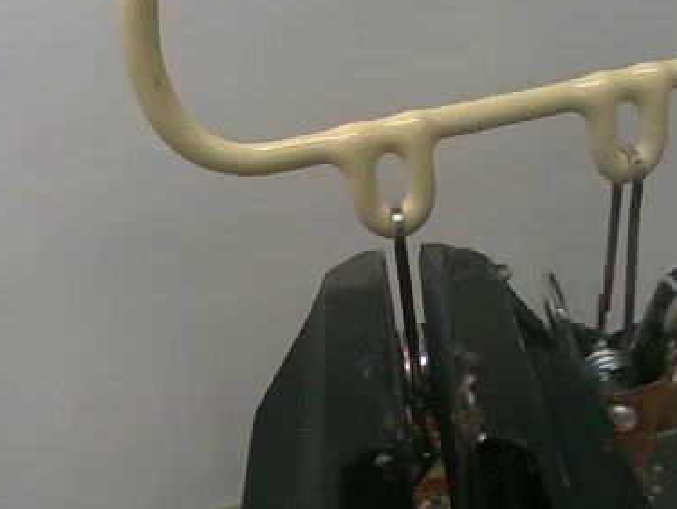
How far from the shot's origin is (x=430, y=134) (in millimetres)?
126

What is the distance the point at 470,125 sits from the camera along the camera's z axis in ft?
0.436

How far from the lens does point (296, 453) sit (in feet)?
0.217

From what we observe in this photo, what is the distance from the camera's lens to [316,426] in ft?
0.221

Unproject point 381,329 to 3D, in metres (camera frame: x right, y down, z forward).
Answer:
(0.005, 0.008, 0.079)

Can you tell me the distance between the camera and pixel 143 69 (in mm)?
115

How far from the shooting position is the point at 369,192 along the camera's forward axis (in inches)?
5.04

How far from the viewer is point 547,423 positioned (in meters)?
0.066

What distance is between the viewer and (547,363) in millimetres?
73

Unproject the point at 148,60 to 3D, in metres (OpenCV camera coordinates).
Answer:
(-0.030, -0.031, 0.115)

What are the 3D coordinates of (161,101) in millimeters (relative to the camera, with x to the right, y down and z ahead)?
(-29, -25, 117)

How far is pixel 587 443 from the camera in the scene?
2.57 inches
